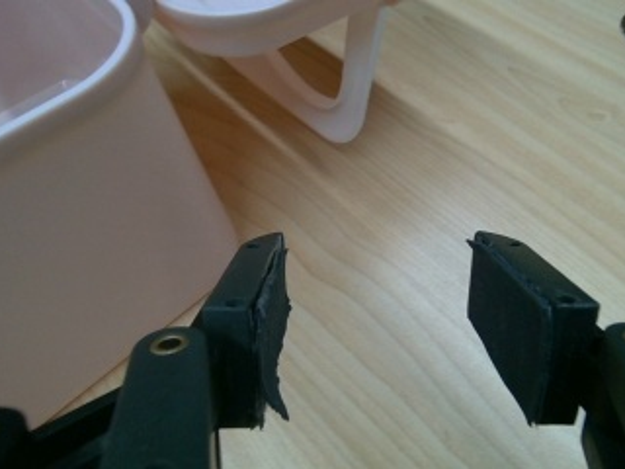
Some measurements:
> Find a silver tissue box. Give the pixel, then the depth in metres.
no silver tissue box in this image
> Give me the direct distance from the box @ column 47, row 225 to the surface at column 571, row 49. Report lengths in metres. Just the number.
0.306
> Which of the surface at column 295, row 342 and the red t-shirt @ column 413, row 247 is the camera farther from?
not in frame
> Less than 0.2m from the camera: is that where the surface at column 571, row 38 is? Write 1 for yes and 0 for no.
0
